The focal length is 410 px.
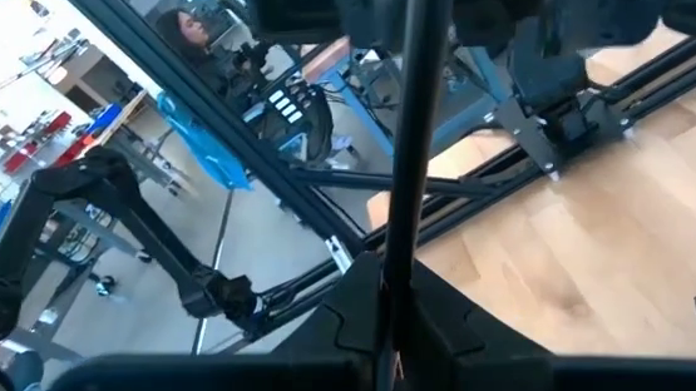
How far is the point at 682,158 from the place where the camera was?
0.474 m

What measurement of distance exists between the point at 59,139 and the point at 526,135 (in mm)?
4982

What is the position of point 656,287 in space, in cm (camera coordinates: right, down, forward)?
(31.1, 9.3, 40.3)

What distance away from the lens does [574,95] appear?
533mm

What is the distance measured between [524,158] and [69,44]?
5.471 meters

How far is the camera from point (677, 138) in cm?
49.5

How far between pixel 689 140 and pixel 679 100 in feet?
0.254

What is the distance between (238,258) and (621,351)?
264.1 cm

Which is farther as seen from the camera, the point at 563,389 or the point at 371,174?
the point at 371,174

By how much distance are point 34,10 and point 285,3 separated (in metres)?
5.603

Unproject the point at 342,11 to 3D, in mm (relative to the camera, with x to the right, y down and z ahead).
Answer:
(-2, -67, 151)

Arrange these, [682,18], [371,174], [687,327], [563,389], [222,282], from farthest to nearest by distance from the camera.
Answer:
[222,282]
[371,174]
[687,327]
[682,18]
[563,389]

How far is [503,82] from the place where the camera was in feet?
6.008

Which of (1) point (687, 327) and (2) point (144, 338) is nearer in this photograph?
(1) point (687, 327)

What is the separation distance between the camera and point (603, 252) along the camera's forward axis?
0.458m

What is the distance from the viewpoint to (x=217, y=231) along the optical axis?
10.961 ft

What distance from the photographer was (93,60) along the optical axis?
476.4cm

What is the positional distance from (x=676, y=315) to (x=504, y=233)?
0.215 m

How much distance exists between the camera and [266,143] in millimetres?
537

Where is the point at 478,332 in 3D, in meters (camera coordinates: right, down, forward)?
(0.021, 0.022, 0.064)

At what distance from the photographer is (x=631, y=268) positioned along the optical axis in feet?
1.405

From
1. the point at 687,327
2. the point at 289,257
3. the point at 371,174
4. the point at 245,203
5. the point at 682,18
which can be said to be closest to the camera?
the point at 682,18
